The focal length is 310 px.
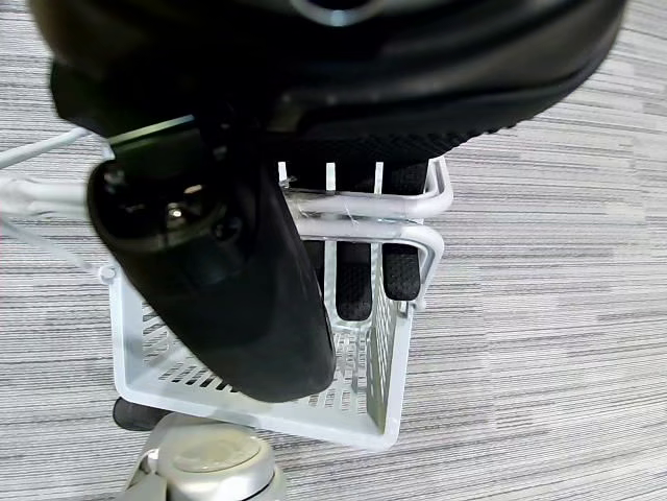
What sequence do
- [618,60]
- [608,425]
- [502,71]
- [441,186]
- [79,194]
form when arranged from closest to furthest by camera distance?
[502,71]
[441,186]
[79,194]
[608,425]
[618,60]

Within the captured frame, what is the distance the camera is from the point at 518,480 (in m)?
0.62

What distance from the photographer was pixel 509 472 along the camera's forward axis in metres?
0.62

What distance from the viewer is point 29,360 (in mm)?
496

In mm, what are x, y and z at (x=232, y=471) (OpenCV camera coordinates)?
(-80, 169, 253)

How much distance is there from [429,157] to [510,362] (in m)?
0.72

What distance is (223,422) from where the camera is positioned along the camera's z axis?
280 mm

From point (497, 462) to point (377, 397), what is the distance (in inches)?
20.56

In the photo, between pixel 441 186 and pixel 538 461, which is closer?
pixel 441 186

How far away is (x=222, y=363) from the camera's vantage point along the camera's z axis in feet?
0.22

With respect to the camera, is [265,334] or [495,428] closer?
[265,334]

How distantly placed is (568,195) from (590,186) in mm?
77

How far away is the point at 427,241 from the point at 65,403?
64.1cm

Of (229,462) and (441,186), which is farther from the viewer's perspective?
(229,462)

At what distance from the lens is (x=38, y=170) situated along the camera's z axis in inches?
21.16

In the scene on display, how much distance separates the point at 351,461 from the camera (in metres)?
0.57

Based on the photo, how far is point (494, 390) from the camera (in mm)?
643

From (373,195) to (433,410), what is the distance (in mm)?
620

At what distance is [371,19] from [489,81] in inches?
0.77

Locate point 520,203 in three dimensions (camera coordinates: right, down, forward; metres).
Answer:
(0.432, -0.131, 0.732)

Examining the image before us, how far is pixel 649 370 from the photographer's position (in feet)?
2.40

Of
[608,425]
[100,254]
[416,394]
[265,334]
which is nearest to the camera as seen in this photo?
[265,334]

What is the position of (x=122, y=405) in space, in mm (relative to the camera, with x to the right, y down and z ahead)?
(-335, 232, 503)
